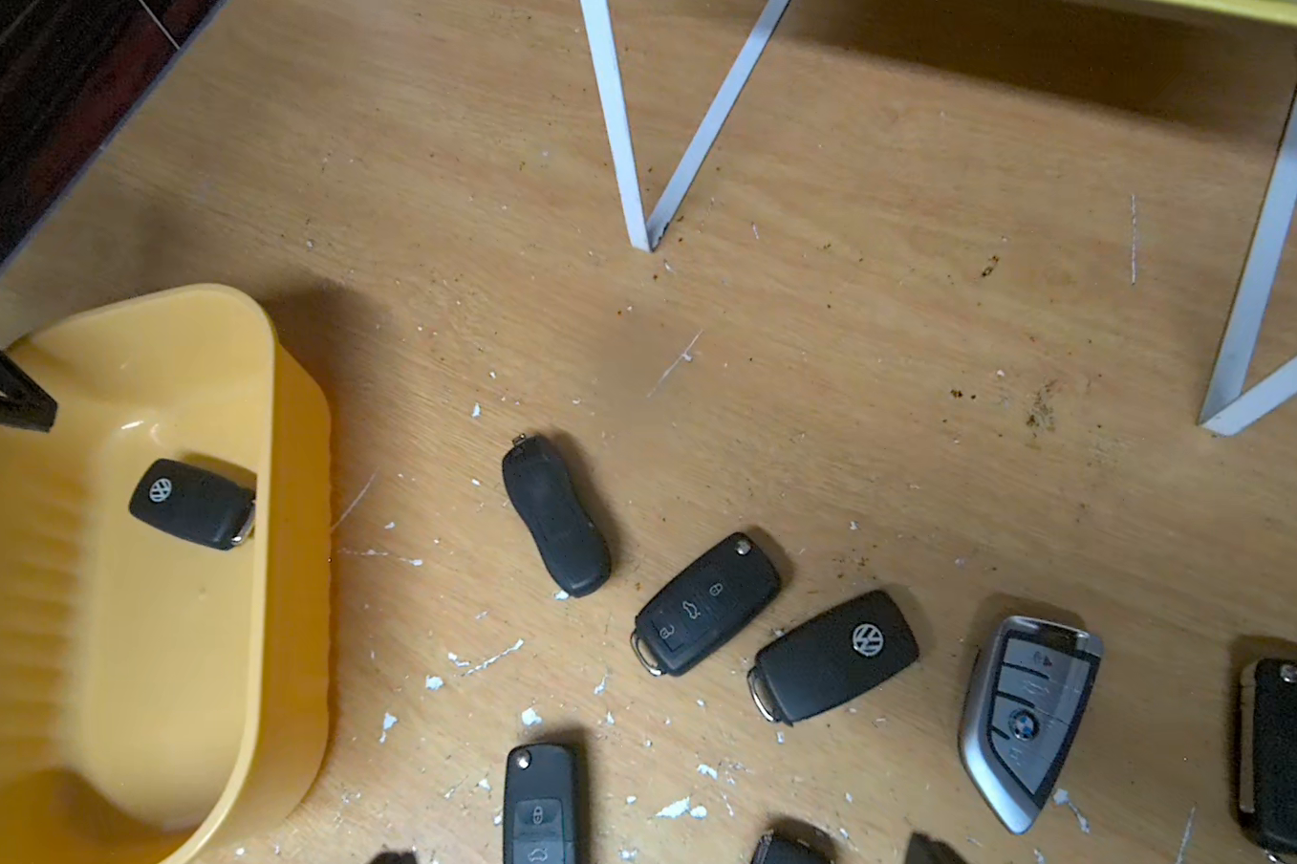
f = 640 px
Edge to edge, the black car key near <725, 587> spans 1.3 in.
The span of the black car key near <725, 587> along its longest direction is 2.8 in.
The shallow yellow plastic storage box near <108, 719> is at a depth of 12.6 in.
